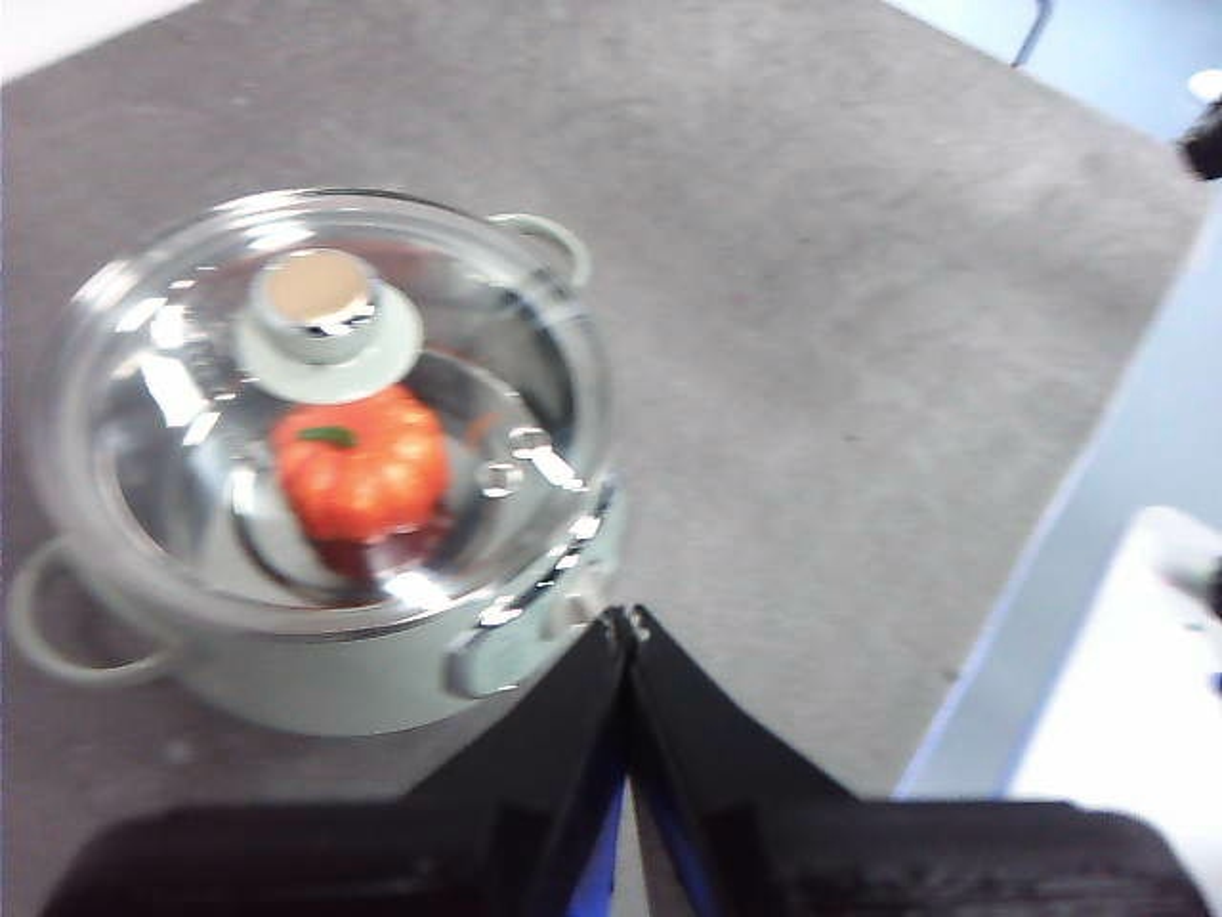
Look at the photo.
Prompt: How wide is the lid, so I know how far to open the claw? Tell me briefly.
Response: Somewhere near 23.6 cm.

